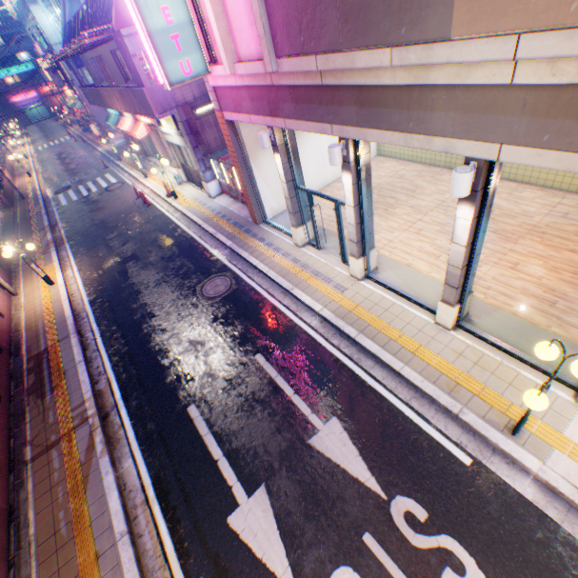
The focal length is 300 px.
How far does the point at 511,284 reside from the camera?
8127mm

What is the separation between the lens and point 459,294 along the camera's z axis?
22.6ft

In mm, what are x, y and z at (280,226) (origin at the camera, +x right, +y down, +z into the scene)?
(-367, -2650, 12756)

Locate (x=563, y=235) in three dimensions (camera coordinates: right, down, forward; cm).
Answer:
(802, -157, 896)

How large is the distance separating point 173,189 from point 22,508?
14.6 metres

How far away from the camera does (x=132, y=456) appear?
23.6 feet

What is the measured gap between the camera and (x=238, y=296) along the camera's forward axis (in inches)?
411

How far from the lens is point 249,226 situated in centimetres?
1332

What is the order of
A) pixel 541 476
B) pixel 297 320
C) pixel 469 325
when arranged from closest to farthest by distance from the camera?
1. pixel 541 476
2. pixel 469 325
3. pixel 297 320

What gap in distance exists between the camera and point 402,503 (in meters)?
5.51

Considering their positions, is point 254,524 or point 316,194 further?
point 316,194

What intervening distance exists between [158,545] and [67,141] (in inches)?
2017

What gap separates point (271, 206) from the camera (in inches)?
518

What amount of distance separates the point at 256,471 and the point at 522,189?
1252 centimetres

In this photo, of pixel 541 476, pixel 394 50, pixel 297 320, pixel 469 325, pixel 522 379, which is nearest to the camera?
pixel 394 50

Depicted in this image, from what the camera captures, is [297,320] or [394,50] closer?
[394,50]

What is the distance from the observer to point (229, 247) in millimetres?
12596

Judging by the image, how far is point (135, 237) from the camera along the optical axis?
607 inches

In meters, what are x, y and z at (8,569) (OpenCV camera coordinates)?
(-5.34, 5.33, 5.82)

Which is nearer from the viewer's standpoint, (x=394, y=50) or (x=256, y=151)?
(x=394, y=50)

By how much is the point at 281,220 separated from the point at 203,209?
4916mm

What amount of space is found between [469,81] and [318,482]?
7.13 m

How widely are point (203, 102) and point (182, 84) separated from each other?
20.8 ft
